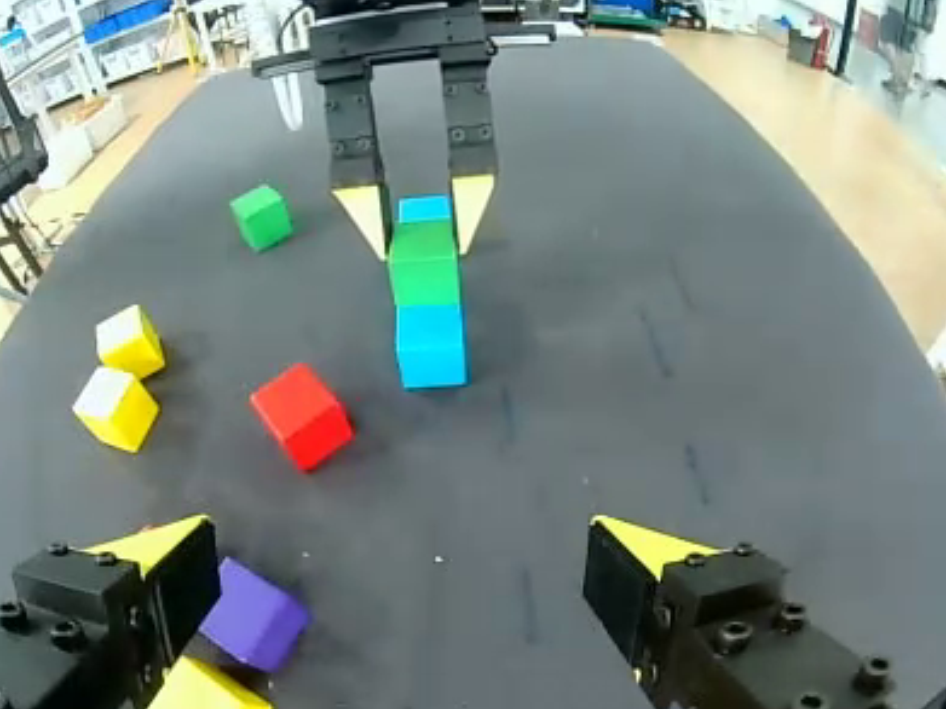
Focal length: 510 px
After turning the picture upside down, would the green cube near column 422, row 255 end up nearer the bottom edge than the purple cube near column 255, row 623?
yes

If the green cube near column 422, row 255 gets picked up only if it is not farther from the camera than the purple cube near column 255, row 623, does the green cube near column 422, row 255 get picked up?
no

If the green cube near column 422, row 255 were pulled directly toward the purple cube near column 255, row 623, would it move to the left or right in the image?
left

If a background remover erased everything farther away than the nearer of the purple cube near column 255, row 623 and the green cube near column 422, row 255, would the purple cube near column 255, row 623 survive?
yes

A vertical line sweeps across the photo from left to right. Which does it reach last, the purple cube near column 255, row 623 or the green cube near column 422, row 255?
the green cube

